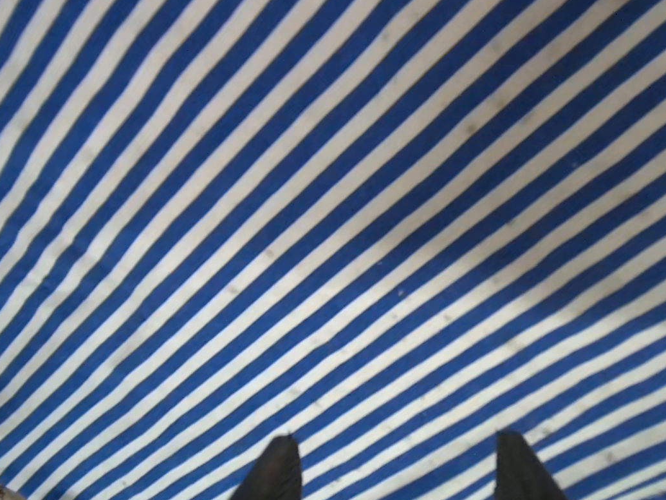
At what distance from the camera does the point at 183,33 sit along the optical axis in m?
0.12

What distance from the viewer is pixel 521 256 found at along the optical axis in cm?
11.3

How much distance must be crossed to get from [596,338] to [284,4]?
0.388ft

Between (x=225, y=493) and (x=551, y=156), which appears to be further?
(x=225, y=493)

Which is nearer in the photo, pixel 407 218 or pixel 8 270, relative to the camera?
pixel 407 218

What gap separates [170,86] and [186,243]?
4.3 cm

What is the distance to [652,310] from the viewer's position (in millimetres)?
108

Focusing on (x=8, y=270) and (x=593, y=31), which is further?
(x=8, y=270)

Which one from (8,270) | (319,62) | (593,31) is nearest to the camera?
(593,31)

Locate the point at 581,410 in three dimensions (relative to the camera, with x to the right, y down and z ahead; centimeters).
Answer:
(7.6, 4.6, 12.6)

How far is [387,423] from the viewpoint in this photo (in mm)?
148

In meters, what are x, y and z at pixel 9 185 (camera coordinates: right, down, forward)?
(-0.099, -0.020, 0.152)

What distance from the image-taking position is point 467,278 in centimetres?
12.0

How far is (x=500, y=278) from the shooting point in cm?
11.7

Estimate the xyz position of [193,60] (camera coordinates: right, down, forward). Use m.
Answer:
(-0.036, -0.047, 0.118)

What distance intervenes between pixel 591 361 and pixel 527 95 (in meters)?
0.07

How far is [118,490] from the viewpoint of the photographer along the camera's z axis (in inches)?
7.82

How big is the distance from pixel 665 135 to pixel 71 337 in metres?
0.19

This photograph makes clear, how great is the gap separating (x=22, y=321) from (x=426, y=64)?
164mm

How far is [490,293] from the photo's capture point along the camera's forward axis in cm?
12.0

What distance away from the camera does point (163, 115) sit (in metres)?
0.13

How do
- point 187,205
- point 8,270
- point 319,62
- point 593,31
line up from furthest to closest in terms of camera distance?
point 8,270, point 187,205, point 319,62, point 593,31
